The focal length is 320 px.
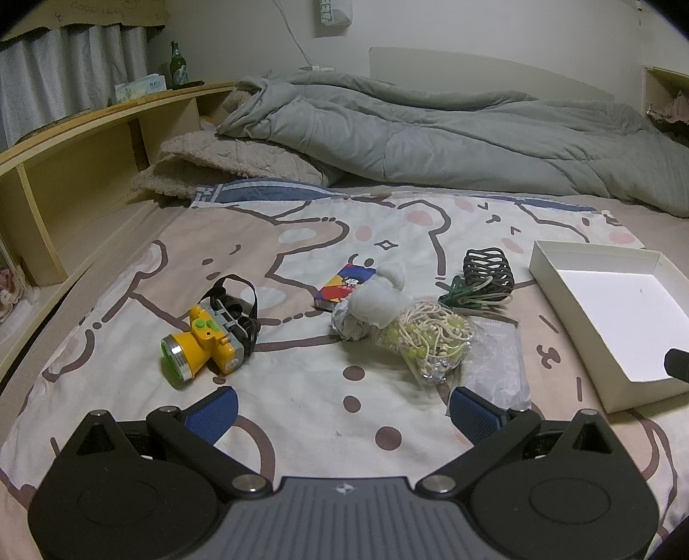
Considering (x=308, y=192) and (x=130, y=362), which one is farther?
(x=308, y=192)

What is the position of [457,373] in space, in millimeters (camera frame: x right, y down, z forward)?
(105, 54, 277)

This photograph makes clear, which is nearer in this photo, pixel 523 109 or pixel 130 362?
pixel 130 362

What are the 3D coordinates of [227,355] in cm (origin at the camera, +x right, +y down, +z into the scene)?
(-11.2, 3.9, 29.5)

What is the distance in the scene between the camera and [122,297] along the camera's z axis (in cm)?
37.1

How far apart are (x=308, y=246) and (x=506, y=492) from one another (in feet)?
1.583

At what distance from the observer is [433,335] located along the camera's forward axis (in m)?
0.282

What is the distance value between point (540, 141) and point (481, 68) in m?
0.539

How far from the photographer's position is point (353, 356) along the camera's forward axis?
0.319 m

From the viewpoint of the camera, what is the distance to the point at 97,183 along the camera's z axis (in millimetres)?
672

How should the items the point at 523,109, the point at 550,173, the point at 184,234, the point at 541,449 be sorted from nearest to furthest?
the point at 541,449
the point at 184,234
the point at 550,173
the point at 523,109

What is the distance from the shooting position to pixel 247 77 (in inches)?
24.87

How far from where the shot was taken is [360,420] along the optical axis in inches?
10.01

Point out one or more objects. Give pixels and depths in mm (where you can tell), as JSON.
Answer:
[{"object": "flat clear packet", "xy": [500, 362]}, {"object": "beige fleece pillow", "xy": [224, 166], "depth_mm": 621}, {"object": "green bottle", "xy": [177, 65], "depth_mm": 838}, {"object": "colourful small box", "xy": [342, 287]}, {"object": "yellow headlamp", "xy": [205, 345], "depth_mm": 290}]

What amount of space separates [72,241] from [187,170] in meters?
0.346

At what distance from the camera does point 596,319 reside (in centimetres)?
32.6

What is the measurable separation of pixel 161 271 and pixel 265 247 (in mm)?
174

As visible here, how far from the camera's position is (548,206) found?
55.6 centimetres
